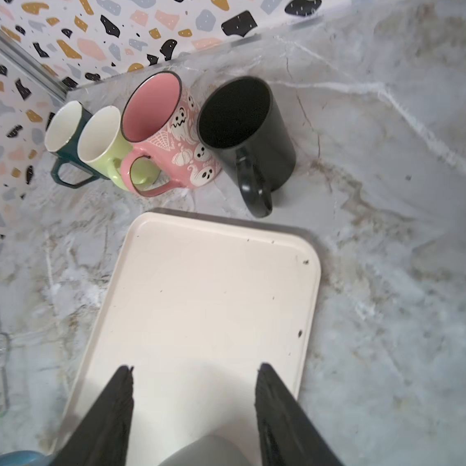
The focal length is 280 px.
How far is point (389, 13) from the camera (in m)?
0.32
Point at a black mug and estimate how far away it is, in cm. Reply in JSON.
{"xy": [264, 142], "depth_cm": 25.7}
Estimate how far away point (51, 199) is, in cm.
59.1
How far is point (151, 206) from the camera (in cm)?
42.5
